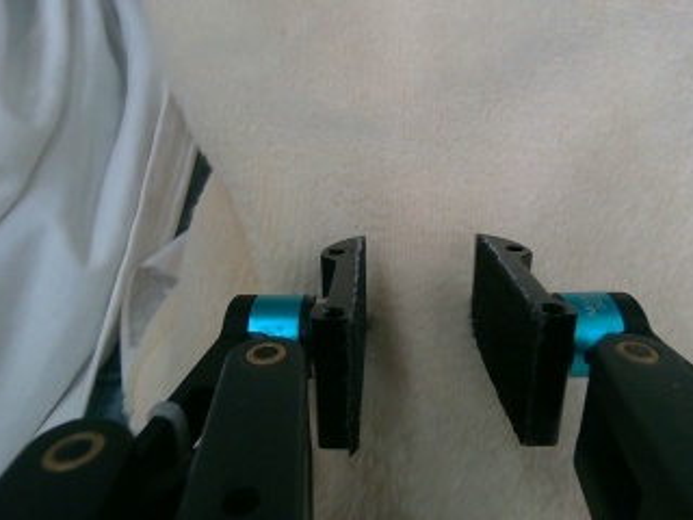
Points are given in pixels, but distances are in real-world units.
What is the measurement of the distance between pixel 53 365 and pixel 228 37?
0.429 feet

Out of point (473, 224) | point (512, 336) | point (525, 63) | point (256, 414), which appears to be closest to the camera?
point (256, 414)

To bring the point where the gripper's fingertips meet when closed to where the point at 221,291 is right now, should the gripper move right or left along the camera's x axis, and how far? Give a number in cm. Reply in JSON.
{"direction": "left", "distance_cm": 5.0}

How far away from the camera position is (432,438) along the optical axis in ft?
0.330

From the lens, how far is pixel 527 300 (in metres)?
0.076

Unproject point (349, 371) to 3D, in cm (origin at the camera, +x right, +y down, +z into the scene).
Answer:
(0.1, 1.8, 7.5)

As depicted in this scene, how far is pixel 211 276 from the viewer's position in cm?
14.2

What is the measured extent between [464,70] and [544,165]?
46 millimetres

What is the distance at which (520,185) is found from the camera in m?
0.143

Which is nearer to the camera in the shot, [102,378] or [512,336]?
[512,336]

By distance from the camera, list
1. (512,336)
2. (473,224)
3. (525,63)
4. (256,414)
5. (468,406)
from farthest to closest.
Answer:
1. (525,63)
2. (473,224)
3. (468,406)
4. (512,336)
5. (256,414)

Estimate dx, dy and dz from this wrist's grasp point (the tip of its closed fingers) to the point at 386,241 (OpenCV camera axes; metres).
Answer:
(-0.003, -0.012, 0.025)

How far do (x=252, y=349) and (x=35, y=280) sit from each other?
0.139 m

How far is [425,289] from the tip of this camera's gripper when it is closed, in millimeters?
17

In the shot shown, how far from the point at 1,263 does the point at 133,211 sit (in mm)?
48

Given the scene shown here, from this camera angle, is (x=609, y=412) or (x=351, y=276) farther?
(x=351, y=276)

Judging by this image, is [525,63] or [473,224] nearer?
[473,224]

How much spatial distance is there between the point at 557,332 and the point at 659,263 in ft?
0.253

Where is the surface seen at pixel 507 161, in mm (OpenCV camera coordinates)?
(52, -32, 149)

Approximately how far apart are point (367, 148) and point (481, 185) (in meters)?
0.039

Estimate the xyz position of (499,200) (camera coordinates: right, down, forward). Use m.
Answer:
(0.047, -0.018, 0.142)

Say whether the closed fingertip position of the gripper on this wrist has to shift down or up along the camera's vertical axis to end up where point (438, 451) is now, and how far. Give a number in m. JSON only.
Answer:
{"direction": "down", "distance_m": 0.034}

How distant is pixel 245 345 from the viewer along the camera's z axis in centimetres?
6.9

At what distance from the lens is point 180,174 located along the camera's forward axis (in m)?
0.215

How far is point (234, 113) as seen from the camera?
161 millimetres

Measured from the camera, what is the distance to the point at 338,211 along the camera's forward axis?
0.466ft

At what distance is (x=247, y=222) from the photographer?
14.0 centimetres
